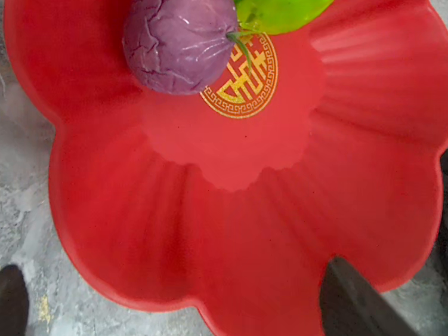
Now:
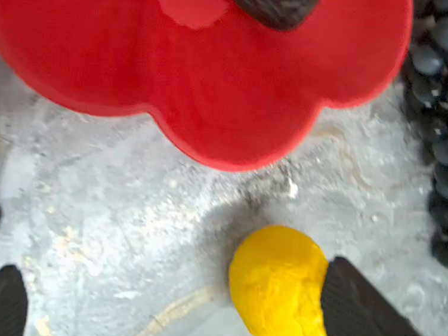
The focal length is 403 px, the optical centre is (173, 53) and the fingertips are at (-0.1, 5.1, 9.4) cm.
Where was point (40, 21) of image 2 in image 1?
[100, 214]
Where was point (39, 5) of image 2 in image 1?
[99, 196]
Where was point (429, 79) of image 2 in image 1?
out of view
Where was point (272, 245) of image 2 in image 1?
out of view
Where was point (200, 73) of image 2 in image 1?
[240, 248]
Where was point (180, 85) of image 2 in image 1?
[221, 265]
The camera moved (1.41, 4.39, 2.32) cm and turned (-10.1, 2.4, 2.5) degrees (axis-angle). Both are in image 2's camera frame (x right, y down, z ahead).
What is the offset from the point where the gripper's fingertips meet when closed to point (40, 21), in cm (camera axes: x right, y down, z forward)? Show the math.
Match in image 1: (100, 214)
Lens distortion: small, but non-square pixels can throw off triangulation
Estimated depth ~ 15.3 cm
Right of the camera = (x - centre x) * depth / focal length = (40 - 173) * 15.3 / 403 = -5.0 cm
Down from the camera = (y - centre y) * depth / focal length = (21 - 53) * 15.3 / 403 = -1.2 cm
Offset = (right, down, depth) - fingertips = (-5.0, -1.2, 15.3) - (-0.1, 5.1, 9.4) = (-4.9, -6.3, 5.9) cm
Would closing now pinch that exact spot? no
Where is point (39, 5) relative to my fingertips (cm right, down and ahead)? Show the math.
Match in image 1: (99, 196)
Lens distortion: small, but non-square pixels can throw off triangulation
Estimated depth ~ 15.5 cm
Right of the camera ~ -5.2 cm
Down from the camera ~ -1.7 cm
Offset = (right, down, depth) - fingertips = (-5.2, -1.7, 15.5) - (-0.1, 5.1, 9.4) = (-5.1, -6.8, 6.1) cm
Would closing now pinch that exact spot? no
